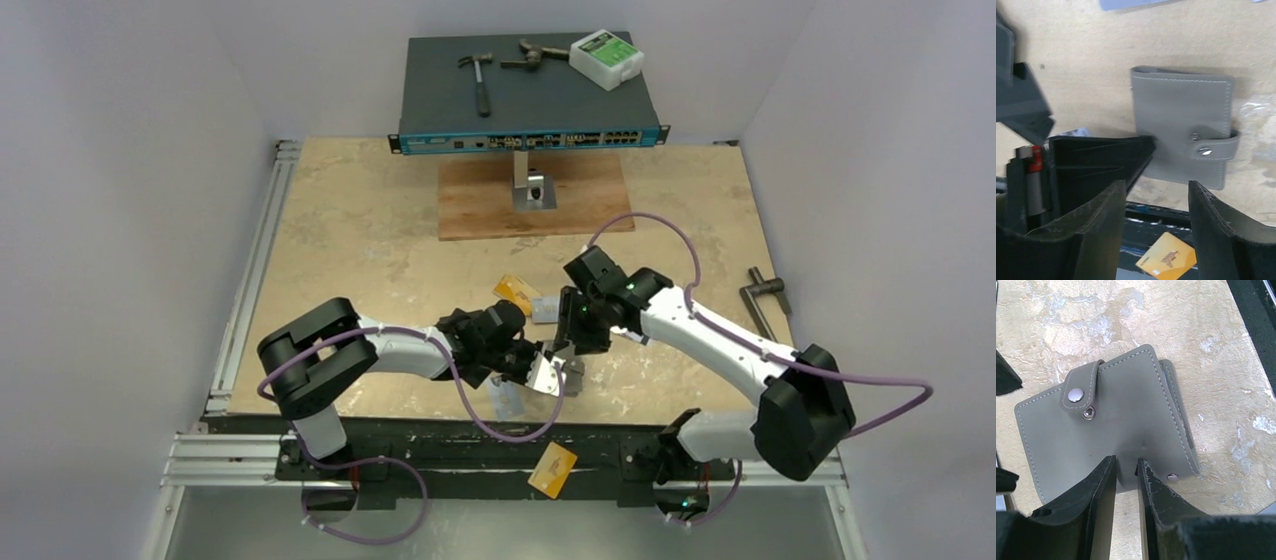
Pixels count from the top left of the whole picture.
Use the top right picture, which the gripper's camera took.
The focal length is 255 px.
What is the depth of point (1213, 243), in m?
0.078
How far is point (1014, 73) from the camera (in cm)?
23.2
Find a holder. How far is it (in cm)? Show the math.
Location: (1182, 126)
Endpoints: (1134, 122), (1239, 135)
Size in the image = √((1239 - 1134)² + (135 - 122)²) = 106 px
True size ≈ 8.5 cm
Depth = focal length × true size / size in the image = 255 × 8.5 / 106 = 20.4 cm
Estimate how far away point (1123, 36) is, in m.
0.187
